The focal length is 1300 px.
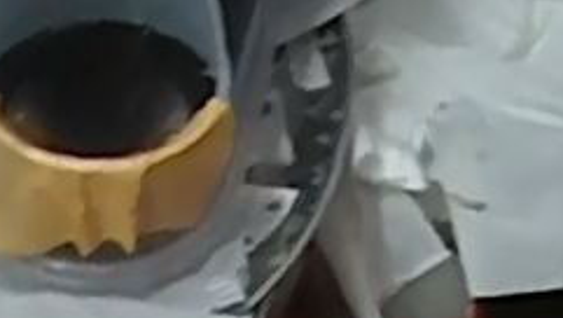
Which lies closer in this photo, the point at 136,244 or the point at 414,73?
the point at 136,244

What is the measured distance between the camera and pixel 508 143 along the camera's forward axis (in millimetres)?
528

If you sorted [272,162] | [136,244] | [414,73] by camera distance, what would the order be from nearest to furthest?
1. [136,244]
2. [272,162]
3. [414,73]

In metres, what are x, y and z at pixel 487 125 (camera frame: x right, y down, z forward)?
(0.081, -0.014, 0.529)

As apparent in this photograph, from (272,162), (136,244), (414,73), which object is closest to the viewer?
(136,244)

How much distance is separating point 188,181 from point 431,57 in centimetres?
16.8

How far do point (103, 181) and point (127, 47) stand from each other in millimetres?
72

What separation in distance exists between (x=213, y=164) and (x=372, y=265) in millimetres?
112

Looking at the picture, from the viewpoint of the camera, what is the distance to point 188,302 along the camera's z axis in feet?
1.39

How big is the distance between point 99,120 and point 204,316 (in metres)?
0.09

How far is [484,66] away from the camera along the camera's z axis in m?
0.56

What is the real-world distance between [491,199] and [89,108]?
163 mm

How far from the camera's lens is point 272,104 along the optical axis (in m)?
0.51

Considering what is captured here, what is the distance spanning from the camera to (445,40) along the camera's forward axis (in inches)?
22.36

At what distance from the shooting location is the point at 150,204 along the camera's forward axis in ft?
1.35

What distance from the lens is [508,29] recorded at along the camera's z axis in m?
0.59

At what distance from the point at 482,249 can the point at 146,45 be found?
15.6 cm

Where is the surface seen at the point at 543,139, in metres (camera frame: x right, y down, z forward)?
(0.104, -0.008, 0.536)

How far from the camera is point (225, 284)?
427mm

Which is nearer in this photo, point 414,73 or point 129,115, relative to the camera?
point 129,115

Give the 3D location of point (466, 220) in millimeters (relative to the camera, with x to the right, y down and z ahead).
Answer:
(71, 24, 517)

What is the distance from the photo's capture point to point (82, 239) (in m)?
0.41
